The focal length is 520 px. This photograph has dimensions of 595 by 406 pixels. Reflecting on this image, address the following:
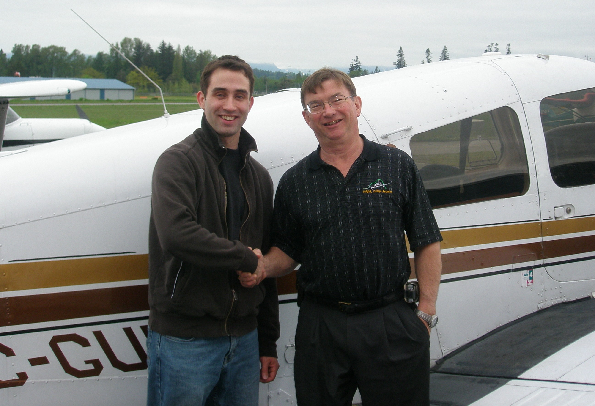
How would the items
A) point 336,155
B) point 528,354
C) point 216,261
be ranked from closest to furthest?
1. point 216,261
2. point 336,155
3. point 528,354

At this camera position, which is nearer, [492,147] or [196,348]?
[196,348]

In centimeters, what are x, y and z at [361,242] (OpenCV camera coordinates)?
(28, 17, 228)

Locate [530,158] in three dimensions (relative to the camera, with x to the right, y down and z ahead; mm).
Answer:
(1484, -283, 3314)

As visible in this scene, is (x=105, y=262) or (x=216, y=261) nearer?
(x=216, y=261)

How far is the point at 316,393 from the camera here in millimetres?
2326

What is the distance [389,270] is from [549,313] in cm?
162

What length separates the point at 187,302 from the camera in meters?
2.15

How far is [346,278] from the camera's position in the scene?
2275mm

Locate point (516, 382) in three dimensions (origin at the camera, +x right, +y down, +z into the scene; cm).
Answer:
(115, 94, 272)

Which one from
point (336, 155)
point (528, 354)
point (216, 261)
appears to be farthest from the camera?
point (528, 354)

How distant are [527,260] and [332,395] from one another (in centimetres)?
164

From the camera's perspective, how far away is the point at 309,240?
94.1 inches

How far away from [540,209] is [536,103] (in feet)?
2.35

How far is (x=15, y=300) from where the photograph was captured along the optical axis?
242cm

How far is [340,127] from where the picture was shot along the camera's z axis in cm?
235

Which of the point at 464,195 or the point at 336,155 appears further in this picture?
the point at 464,195

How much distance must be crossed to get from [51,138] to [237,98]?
50.8 feet

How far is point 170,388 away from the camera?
218cm

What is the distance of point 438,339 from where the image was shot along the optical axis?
3.00m

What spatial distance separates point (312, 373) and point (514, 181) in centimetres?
182

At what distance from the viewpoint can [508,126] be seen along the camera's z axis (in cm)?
333

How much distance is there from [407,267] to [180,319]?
1043mm
